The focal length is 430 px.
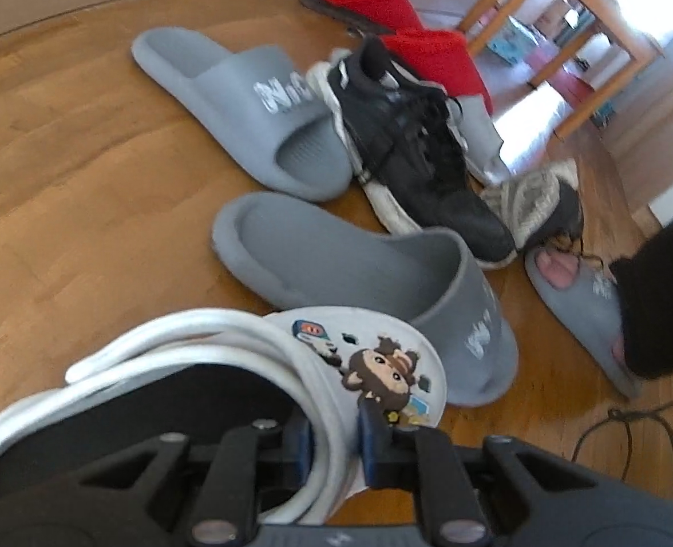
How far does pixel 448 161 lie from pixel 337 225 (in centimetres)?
11.9

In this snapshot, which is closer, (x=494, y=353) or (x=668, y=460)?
(x=494, y=353)

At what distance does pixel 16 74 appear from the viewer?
0.240 metres

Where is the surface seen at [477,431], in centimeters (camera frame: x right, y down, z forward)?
(10.0, 11.0, 27.0)

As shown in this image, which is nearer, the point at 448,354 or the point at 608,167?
the point at 448,354

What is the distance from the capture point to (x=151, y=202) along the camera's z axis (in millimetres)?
245

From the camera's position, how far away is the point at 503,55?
84.7cm

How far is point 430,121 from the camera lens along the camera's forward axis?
322 millimetres

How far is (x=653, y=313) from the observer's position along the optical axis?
343 millimetres

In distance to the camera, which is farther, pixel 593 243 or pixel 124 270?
pixel 593 243

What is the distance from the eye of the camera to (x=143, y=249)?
0.226m

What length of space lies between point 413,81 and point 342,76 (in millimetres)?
62

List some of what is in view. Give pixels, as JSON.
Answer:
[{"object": "monkey charm", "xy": [380, 374]}]

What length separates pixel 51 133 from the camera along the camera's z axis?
0.233 m

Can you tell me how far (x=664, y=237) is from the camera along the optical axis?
0.342 metres

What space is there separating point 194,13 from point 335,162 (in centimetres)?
28.5

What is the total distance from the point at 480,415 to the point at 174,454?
253 millimetres

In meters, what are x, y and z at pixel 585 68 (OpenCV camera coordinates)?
(0.925, -0.794, 1.246)
